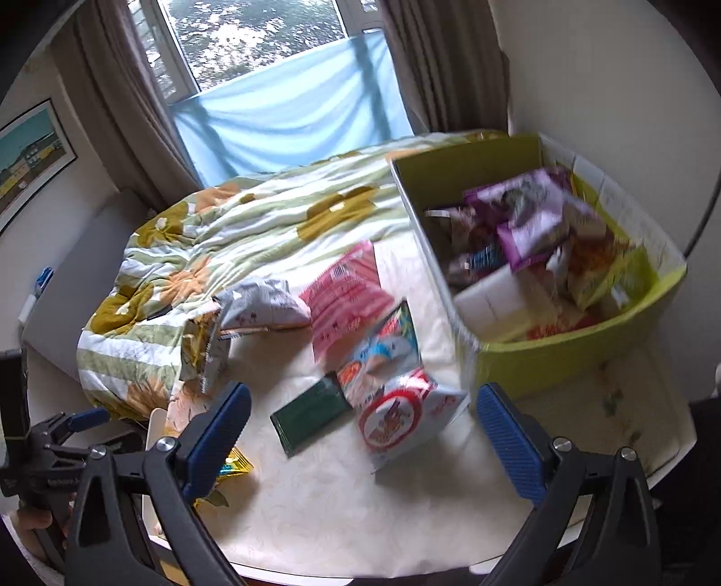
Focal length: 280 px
The point at <520, 449> sits 73 millimeters from the camera.
The distance between the lens and the point at <404, 273> is 370 millimeters.
In terms of distance to the camera, between the point at <436, 116> and the point at <324, 137> the larger belongs to the point at <324, 137>.
Going straight from the point at <520, 449> to the point at <512, 226> covers 213 millimeters.
Measured in 3D, the distance from the point at <404, 273> to the point at <346, 148> is 1257 millimeters.
